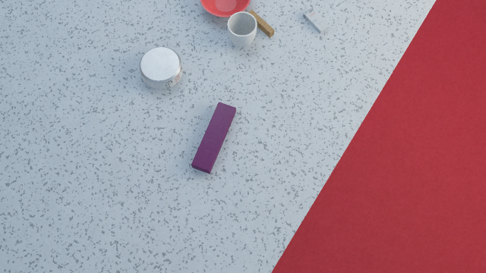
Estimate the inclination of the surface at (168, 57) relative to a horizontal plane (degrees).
0 deg
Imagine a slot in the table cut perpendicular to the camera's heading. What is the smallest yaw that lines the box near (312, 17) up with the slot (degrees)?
52 deg
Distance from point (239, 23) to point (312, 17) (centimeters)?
15.8 cm
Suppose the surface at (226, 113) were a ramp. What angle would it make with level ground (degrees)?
0 deg
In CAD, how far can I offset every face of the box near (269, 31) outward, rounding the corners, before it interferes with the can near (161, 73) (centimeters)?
17.9 cm
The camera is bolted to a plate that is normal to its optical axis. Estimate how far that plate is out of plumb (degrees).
69 deg
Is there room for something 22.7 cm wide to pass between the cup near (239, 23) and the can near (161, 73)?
No
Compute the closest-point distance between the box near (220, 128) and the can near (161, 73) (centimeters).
9.9 cm
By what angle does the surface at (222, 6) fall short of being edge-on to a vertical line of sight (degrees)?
89 deg
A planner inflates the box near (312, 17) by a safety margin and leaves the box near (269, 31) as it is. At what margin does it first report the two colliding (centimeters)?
7.9 cm
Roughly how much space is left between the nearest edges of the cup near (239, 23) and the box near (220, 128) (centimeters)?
13.8 cm
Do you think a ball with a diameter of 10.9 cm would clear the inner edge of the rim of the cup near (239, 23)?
No
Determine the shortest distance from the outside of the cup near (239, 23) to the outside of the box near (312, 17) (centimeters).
11.4 cm
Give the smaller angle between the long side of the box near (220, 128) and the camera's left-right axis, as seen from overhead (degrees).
69 deg
